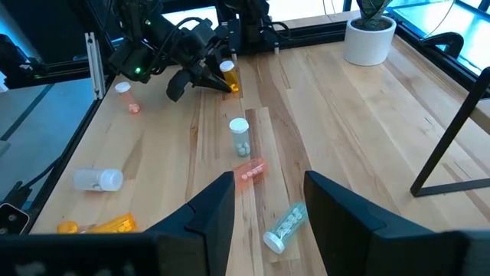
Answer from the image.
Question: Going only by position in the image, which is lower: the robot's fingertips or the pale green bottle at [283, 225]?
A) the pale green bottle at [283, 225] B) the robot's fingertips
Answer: A)

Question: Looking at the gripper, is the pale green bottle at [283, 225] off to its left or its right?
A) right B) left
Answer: A)

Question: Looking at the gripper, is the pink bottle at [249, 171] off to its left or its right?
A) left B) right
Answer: A)

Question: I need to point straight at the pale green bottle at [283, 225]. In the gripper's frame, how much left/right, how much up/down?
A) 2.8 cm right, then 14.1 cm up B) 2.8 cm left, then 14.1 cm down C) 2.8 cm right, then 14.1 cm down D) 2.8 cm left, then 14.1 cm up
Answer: C)

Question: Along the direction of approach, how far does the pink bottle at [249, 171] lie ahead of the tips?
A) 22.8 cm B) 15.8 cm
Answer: A)

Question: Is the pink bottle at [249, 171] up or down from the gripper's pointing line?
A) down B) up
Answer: A)

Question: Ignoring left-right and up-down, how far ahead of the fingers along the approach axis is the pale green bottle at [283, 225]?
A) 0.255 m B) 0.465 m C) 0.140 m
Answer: C)

